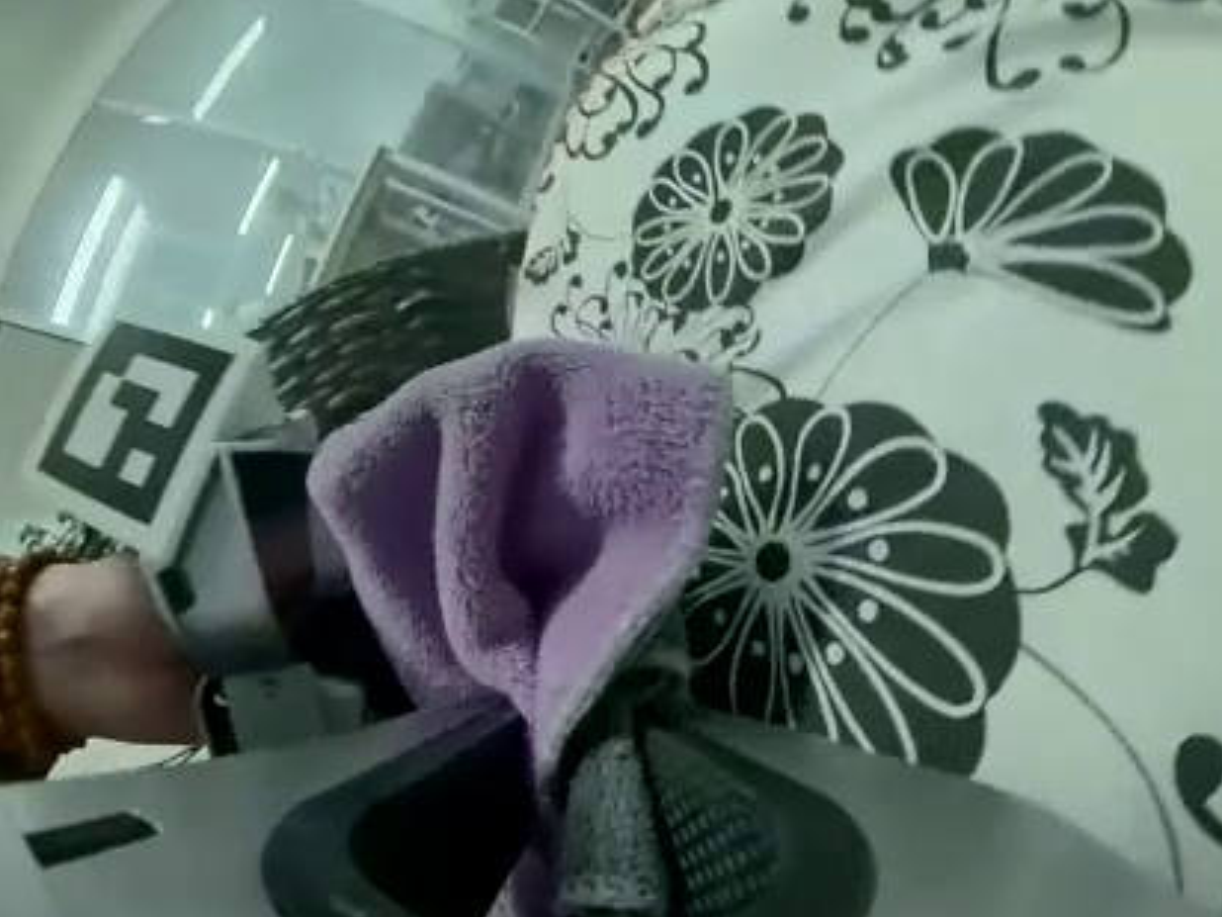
(1) Measure the width of the purple cloth from the image. In centimeters, please. Digits only.
Solution: 7.5
(2) Find the distance between the purple cloth and the camera. In centimeters, please. Digits only.
Solution: 9.5
